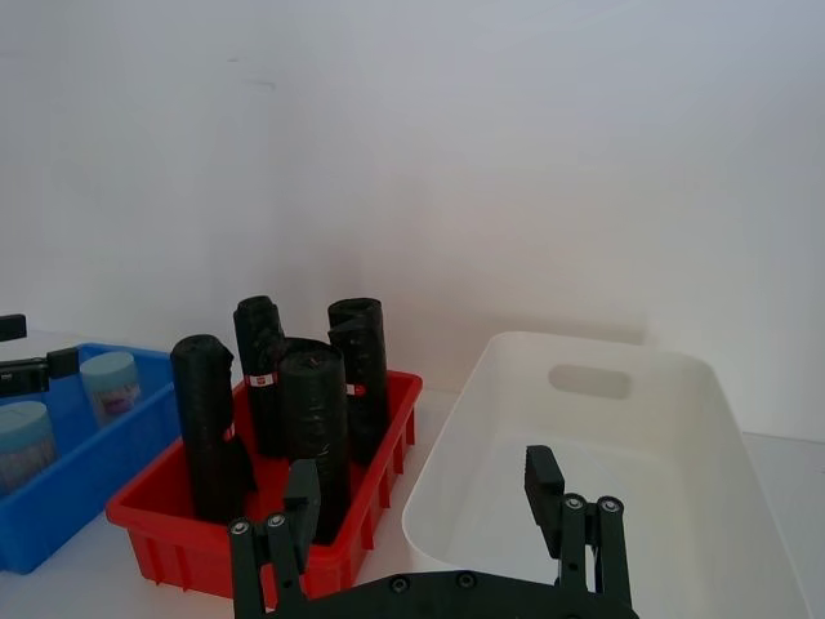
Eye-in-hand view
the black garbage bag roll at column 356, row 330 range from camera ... 17 in
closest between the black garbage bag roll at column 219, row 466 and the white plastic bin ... the black garbage bag roll
